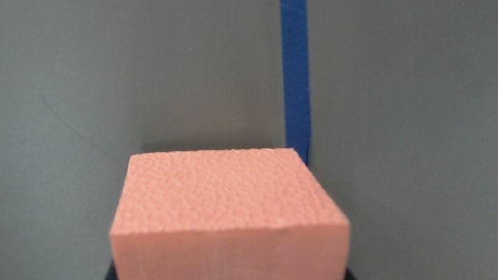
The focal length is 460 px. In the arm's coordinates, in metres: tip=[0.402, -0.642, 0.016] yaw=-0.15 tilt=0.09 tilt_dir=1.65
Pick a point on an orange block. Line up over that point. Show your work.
Orange block: at (229, 237)
Going straight down, the gripper lands at: (220, 253)
Offset right in the image ≈ 0.000 m
Offset up in the image ≈ 0.020 m
Image right, in the arm's axes = (cos(yaw), sin(yaw)) = (cos(-0.15), sin(-0.15)) = (0.989, -0.149)
Image up, in the arm's axes = (-sin(yaw), cos(yaw)) = (0.149, 0.989)
Move = offset right × image right + offset up × image up = 0.000 × (0.989, -0.149) + 0.020 × (0.149, 0.989) = (0.003, 0.020) m
New position = tip + move = (0.402, -0.642) + (0.003, 0.020) = (0.405, -0.622) m
Length of the move = √(0.003² + 0.020²) = 0.02022 m
Lined up to begin with (within 0.02 m)? 0.02022 ≥ 0.02, so no
